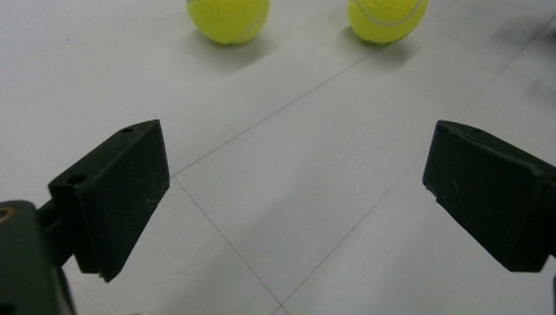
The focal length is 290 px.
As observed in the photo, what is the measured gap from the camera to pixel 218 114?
0.20 m

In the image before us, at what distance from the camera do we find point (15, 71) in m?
0.20

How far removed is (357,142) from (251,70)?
102 mm

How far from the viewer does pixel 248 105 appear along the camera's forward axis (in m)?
0.20

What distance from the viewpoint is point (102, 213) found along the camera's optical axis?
6.3 cm

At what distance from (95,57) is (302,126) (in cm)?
16.9

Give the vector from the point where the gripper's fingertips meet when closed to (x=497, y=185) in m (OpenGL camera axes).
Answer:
(0.049, -0.012, 0.039)

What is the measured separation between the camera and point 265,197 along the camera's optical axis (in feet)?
0.54

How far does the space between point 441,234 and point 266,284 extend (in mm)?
104

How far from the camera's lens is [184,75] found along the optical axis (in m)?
0.22

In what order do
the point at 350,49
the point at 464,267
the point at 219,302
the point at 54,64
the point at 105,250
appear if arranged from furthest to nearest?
the point at 350,49
the point at 54,64
the point at 464,267
the point at 219,302
the point at 105,250

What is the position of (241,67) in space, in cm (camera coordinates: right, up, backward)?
(-2.9, 7.3, -22.9)

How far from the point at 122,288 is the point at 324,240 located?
3.94 inches

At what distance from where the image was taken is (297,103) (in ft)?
0.69

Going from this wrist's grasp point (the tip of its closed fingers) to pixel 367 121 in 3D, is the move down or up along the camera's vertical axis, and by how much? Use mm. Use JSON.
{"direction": "up", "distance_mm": 22}

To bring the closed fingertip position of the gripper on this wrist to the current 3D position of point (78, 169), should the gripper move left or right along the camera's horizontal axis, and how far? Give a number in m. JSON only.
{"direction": "left", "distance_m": 0.050}

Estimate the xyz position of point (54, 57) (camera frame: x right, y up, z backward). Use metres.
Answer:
(-0.169, 0.076, -0.214)

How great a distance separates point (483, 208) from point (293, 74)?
181mm

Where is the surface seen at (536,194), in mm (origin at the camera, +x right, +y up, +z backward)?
(56, -8, -61)

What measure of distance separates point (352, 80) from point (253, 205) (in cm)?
13.9

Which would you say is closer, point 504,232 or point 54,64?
point 504,232

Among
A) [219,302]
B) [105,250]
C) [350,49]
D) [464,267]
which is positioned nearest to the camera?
[105,250]

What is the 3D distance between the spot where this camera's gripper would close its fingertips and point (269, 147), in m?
0.08

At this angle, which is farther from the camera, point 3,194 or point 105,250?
point 3,194

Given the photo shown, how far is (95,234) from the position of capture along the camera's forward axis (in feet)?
0.21

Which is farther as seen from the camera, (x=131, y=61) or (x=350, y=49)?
(x=350, y=49)

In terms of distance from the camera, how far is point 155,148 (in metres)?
0.09
